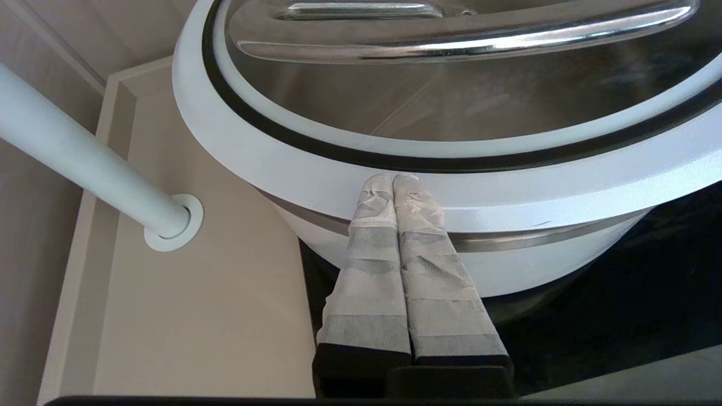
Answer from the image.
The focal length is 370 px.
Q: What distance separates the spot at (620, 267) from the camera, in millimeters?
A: 249 millimeters.
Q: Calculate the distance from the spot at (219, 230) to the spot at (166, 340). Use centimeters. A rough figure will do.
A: 10 centimeters.
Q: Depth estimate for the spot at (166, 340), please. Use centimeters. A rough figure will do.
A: 28 centimeters.
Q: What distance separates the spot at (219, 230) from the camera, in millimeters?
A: 326 millimeters.
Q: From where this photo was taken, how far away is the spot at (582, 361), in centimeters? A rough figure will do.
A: 23 centimeters.
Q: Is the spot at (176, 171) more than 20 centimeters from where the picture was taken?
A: Yes.
